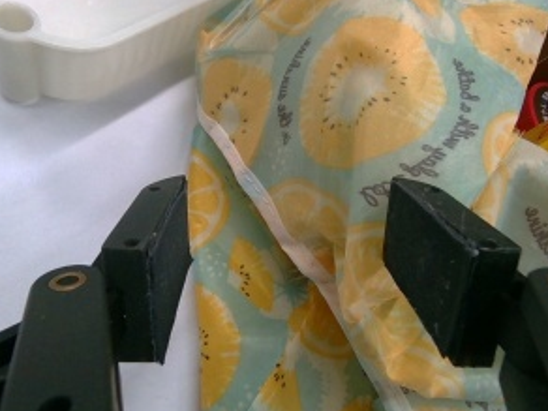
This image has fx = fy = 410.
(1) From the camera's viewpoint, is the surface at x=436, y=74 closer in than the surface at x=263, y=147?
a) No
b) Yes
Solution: b) Yes
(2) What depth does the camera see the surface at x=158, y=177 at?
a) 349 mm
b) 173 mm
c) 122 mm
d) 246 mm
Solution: b) 173 mm
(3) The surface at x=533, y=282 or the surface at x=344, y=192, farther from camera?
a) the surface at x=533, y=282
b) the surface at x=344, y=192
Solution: b) the surface at x=344, y=192
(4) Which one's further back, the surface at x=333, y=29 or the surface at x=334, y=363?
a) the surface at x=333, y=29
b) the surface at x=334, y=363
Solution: b) the surface at x=334, y=363
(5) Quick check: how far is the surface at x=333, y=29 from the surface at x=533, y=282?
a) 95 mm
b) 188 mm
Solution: a) 95 mm
